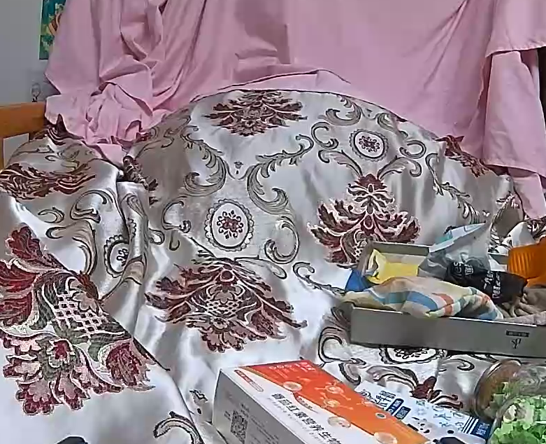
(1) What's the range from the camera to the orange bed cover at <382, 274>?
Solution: I don't see any orange bed cover in this image.
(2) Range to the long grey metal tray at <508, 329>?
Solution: about 0.472 meters
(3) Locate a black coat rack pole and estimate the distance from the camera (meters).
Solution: I don't see a black coat rack pole.
